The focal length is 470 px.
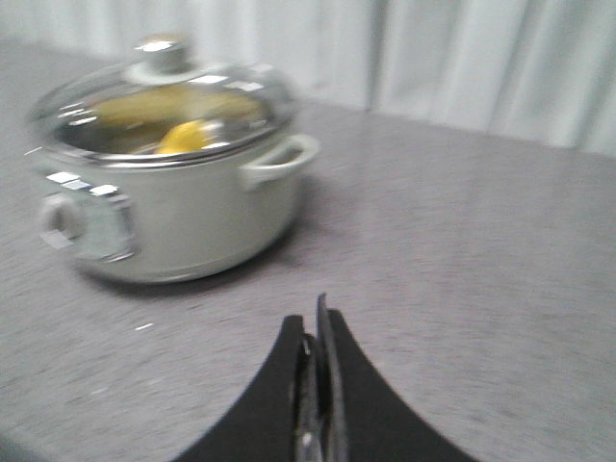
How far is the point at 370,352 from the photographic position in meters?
0.387

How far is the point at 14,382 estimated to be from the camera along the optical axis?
1.192ft

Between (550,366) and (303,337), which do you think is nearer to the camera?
(303,337)

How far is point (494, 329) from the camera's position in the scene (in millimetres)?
408

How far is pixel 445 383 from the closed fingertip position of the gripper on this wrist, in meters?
0.283

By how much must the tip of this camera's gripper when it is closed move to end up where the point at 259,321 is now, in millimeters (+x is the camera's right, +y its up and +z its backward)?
(-43, -57, -297)

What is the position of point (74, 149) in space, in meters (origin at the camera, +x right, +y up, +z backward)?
(-0.180, 0.055, -0.373)

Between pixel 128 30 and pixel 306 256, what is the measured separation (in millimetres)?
691

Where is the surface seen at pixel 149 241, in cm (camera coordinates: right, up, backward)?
(-12.9, -1.8, -39.4)

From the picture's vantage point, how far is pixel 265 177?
1.285 feet

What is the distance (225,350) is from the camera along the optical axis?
0.388m

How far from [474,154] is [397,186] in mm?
149

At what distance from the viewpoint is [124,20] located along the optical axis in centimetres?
91.6

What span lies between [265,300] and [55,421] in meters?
0.183

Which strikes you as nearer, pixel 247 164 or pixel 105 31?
pixel 247 164

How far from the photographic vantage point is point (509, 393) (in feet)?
1.171

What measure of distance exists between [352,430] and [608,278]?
48.7cm

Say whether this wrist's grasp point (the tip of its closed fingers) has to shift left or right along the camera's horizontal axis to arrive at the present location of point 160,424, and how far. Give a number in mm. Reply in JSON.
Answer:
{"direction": "left", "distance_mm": 104}

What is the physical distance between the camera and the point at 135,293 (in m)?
0.441

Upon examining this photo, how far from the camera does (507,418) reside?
0.340 meters

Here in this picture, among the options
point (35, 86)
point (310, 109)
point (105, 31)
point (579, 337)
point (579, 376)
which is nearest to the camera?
point (579, 376)

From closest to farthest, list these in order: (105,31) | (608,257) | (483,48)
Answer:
(608,257) < (483,48) < (105,31)

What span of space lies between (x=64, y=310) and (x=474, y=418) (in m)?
0.350

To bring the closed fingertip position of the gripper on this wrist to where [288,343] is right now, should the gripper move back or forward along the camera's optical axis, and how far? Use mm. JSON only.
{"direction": "back", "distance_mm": 20}

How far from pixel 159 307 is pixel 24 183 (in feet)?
1.022

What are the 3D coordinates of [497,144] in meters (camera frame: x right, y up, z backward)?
(0.279, 0.109, -0.692)

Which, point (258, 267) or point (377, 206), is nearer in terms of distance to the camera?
point (258, 267)
